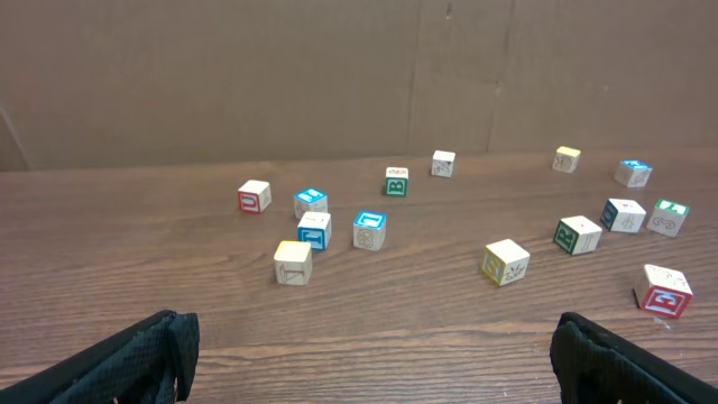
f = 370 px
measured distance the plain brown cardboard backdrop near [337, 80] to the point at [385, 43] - 9.3 centimeters
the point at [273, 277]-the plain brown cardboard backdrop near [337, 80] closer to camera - The point at [273, 277]
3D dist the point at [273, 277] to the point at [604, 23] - 63.3 centimeters
